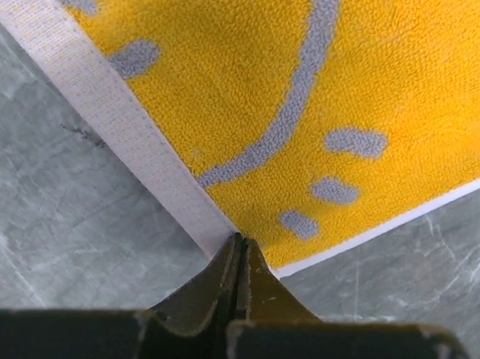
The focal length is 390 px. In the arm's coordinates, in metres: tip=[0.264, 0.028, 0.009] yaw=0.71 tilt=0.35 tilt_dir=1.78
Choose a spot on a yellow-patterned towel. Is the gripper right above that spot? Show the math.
Yellow-patterned towel: at (303, 104)
Spot straight below the gripper: (242, 240)
Offset right in the picture: about 0.019 m
Offset up in the picture: about 0.055 m
Picture right, in the arm's axes = (cos(yaw), sin(yaw)) = (cos(0.71), sin(0.71)) = (0.758, 0.652)
Picture up, in the arm's axes = (-sin(yaw), cos(yaw)) = (-0.652, 0.758)
Move = offset right * picture right + offset up * picture up = 0.019 * (0.758, 0.652) + 0.055 * (-0.652, 0.758) = (-0.021, 0.054) m
Goal = tip + move = (0.264, 0.028) + (-0.021, 0.054) = (0.243, 0.082) m
Length of the move = sqrt((-0.021)^2 + 0.054^2) = 0.058 m
Lined up (within 0.02 m)? 0.058 >= 0.02, so no
